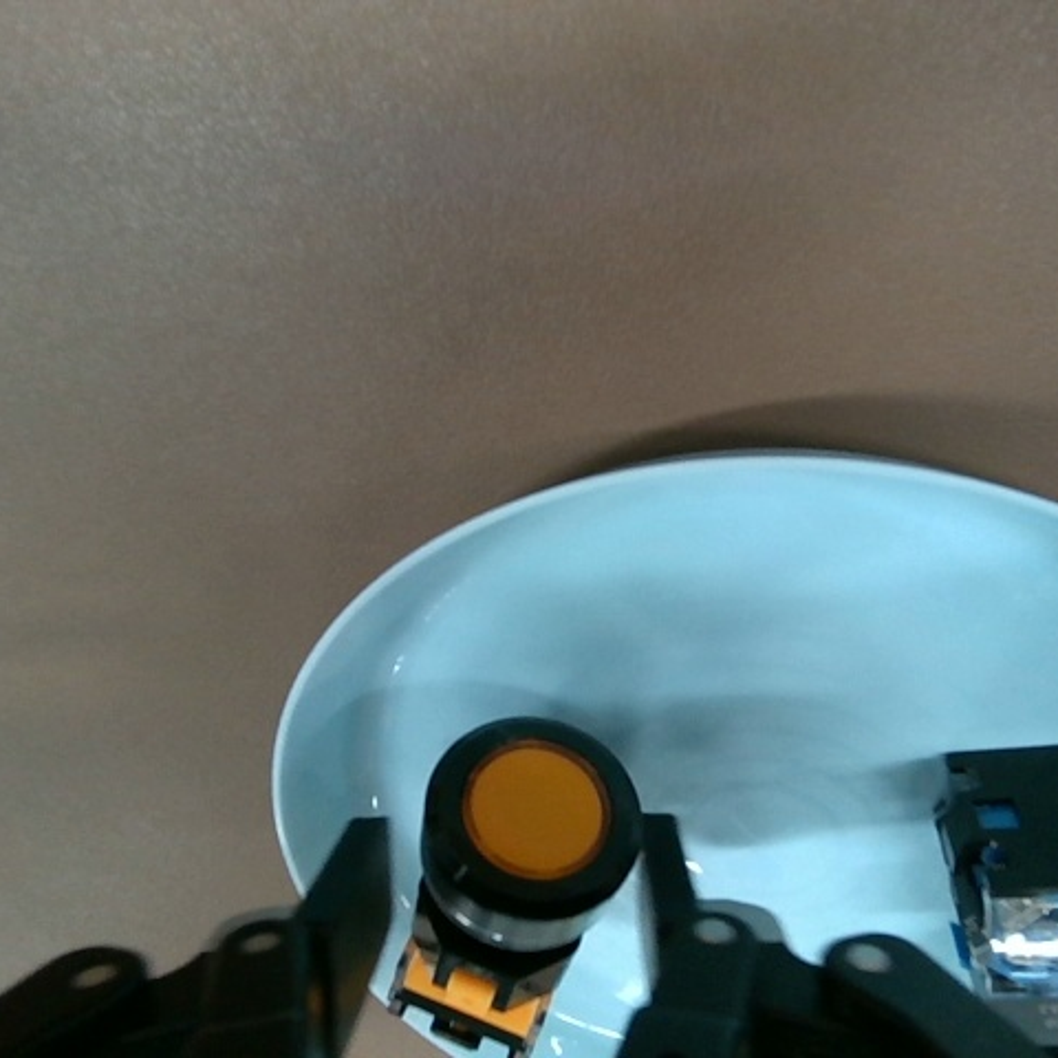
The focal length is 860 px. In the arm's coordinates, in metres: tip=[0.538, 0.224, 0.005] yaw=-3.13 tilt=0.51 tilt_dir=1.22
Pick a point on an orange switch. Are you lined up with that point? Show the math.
Orange switch: at (530, 814)
Going straight down, the gripper lands at: (515, 861)
Error right in the picture ≈ 0.008 m
Error up in the picture ≈ 0.035 m
Picture right, in the arm's axes = (cos(yaw), sin(yaw)) = (cos(-3.13), sin(-3.13)) = (-1.000, -0.012)
Picture up, in the arm's axes = (-sin(yaw), cos(yaw)) = (0.012, -1.000)
Move = error right * picture right + error up * picture up = 0.008 * (-1.000, -0.012) + 0.035 * (0.012, -1.000) = (-0.008, -0.035) m
Target = tip + move = (0.538, 0.224) + (-0.008, -0.035) = (0.530, 0.189) m
Distance to move = sqrt((-0.008)^2 + (-0.035)^2) = 0.036 m
Lined up (within 0.02 m)? 0.036 >= 0.02, so no
